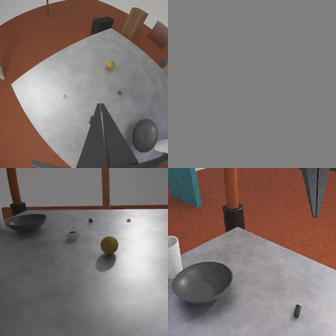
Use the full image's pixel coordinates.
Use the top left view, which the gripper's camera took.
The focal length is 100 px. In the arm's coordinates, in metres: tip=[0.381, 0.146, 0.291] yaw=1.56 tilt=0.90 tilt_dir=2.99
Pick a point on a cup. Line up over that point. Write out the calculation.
Cup: pixel (166, 144)
Spot straight below the gripper: (86, 119)
Error right in the image ~ 0.318 m
Error up in the image ~ -0.146 m
Image right, in the arm's axes = (cos(yaw), sin(yaw)) = (cos(1.56), sin(1.56)) = (0.011, 1.000)
Image up, in the arm's axes = (-sin(yaw), cos(yaw)) = (-1.000, 0.011)
Move = error right * image right + error up * image up = 0.318 * (0.011, 1.000) + (-0.146) * (-1.000, 0.011) = (0.149, 0.316) m
Target = tip + move = (0.381, 0.146) + (0.149, 0.316) = (0.530, 0.462) m
Length of the move = sqrt(0.149**2 + 0.316**2) = 0.349 m
Lined up to begin with (within 0.02 m)? 0.349 >= 0.02, so no
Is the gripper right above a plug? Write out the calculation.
Plug: pixel (90, 120)
Spot straight below the gripper: (86, 119)
Error right in the image ~ 0.016 m
Error up in the image ~ -0.003 m
Image right, in the arm's axes = (cos(yaw), sin(yaw)) = (cos(1.56), sin(1.56)) = (0.011, 1.000)
Image up, in the arm's axes = (-sin(yaw), cos(yaw)) = (-1.000, 0.011)
Move = error right * image right + error up * image up = 0.016 * (0.011, 1.000) + (-0.003) * (-1.000, 0.011) = (0.003, 0.016) m
Target = tip + move = (0.381, 0.146) + (0.003, 0.016) = (0.384, 0.162) m
Length of the move = sqrt(0.003**2 + 0.016**2) = 0.016 m
Lined up (within 0.02 m)? 0.016 < 0.02, so yes
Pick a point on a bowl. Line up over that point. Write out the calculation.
Bowl: pixel (144, 135)
Spot straight below the gripper: (86, 119)
Error right in the image ~ 0.260 m
Error up in the image ~ -0.087 m
Image right, in the arm's axes = (cos(yaw), sin(yaw)) = (cos(1.56), sin(1.56)) = (0.011, 1.000)
Image up, in the arm's axes = (-sin(yaw), cos(yaw)) = (-1.000, 0.011)
Move = error right * image right + error up * image up = 0.260 * (0.011, 1.000) + (-0.087) * (-1.000, 0.011) = (0.090, 0.259) m
Target = tip + move = (0.381, 0.146) + (0.090, 0.259) = (0.471, 0.405) m
Length of the move = sqrt(0.090**2 + 0.259**2) = 0.274 m
Lined up to begin with (within 0.02 m)? 0.274 >= 0.02, so no
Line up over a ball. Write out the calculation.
Ball: pixel (110, 64)
Spot straight below the gripper: (86, 119)
Error right in the image ~ 0.106 m
Error up in the image ~ 0.252 m
Image right, in the arm's axes = (cos(yaw), sin(yaw)) = (cos(1.56), sin(1.56)) = (0.011, 1.000)
Image up, in the arm's axes = (-sin(yaw), cos(yaw)) = (-1.000, 0.011)
Move = error right * image right + error up * image up = 0.106 * (0.011, 1.000) + 0.252 * (-1.000, 0.011) = (-0.251, 0.109) m
Target = tip + move = (0.381, 0.146) + (-0.251, 0.109) = (0.130, 0.255) m
Length of the move = sqrt((-0.251)**2 + 0.109**2) = 0.274 m
Lined up to begin with (within 0.02 m)? 0.274 >= 0.02, so no
